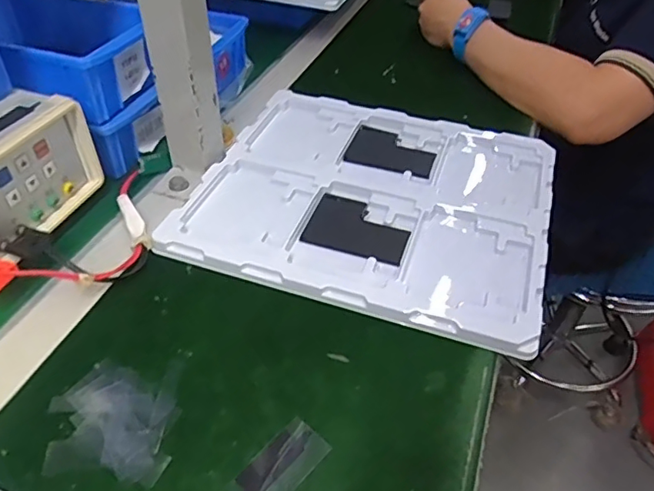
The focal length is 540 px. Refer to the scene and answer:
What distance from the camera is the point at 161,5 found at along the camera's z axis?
16.56 inches

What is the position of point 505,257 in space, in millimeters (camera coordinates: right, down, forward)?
(153, 10, 461)

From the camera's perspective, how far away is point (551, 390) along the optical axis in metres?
1.092

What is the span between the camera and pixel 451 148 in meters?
0.563

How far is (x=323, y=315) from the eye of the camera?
1.347ft

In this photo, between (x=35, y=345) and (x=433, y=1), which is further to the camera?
(x=433, y=1)

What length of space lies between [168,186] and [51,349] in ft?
0.628

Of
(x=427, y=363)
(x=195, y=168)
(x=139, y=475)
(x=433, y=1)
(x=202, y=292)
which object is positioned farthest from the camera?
(x=433, y=1)

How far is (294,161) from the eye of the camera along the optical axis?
0.542m

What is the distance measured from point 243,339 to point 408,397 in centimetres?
12.7

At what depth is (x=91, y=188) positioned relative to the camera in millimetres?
491

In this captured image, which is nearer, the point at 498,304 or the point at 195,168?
the point at 498,304

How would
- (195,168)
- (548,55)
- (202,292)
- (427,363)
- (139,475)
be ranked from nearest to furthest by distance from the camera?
(139,475)
(427,363)
(202,292)
(195,168)
(548,55)

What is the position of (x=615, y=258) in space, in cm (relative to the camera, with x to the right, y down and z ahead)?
(48.9, 2.3, 91.0)

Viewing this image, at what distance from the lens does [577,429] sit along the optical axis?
1110mm

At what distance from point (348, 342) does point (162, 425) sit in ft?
0.456

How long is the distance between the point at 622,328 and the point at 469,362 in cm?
94.0

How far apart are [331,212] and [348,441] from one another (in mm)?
216

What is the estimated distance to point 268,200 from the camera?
1.659ft

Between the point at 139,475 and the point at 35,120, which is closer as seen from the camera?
the point at 139,475

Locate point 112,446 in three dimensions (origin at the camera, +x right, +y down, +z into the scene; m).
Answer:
(-0.135, 0.127, 0.339)

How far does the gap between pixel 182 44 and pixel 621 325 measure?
1091mm

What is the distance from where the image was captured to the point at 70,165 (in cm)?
46.8
